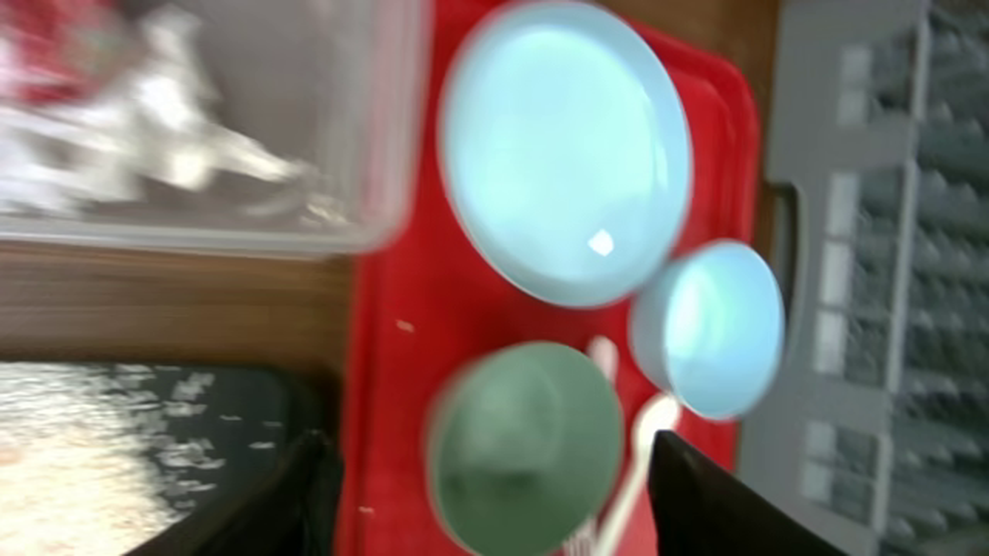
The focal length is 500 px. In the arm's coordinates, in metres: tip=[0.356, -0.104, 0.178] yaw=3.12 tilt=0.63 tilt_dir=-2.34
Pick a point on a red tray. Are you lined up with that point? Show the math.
Red tray: pixel (441, 314)
Spot straight below the gripper: (334, 337)
Gap right in the image ≈ 0.059 m
Gap up in the image ≈ 0.011 m
Image right, in the arm's axes = (cos(yaw), sin(yaw)) = (cos(3.12), sin(3.12)) = (-1.000, 0.022)
Image up, in the arm's axes = (-sin(yaw), cos(yaw)) = (-0.022, -1.000)
Move = gap right * image right + gap up * image up = 0.059 * (-1.000, 0.022) + 0.011 * (-0.022, -1.000) = (-0.059, -0.010) m
Target = tip + move = (0.356, -0.104) + (-0.059, -0.010) = (0.297, -0.114) m
Length of the move = sqrt((-0.059)^2 + (-0.010)^2) = 0.060 m
Lined up (within 0.02 m)? 0.060 >= 0.02, so no
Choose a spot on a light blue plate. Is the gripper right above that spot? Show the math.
Light blue plate: pixel (564, 136)
Spot straight below the gripper: (334, 337)
Gap right in the image ≈ 0.140 m
Gap up in the image ≈ 0.124 m
Image right, in the arm's axes = (cos(yaw), sin(yaw)) = (cos(3.12), sin(3.12)) = (-1.000, 0.022)
Image up, in the arm's axes = (-sin(yaw), cos(yaw)) = (-0.022, -1.000)
Move = gap right * image right + gap up * image up = 0.140 * (-1.000, 0.022) + 0.124 * (-0.022, -1.000) = (-0.143, -0.121) m
Target = tip + move = (0.356, -0.104) + (-0.143, -0.121) = (0.213, -0.225) m
Length of the move = sqrt((-0.143)^2 + (-0.121)^2) = 0.187 m
Lined up (within 0.02 m)? 0.187 >= 0.02, so no
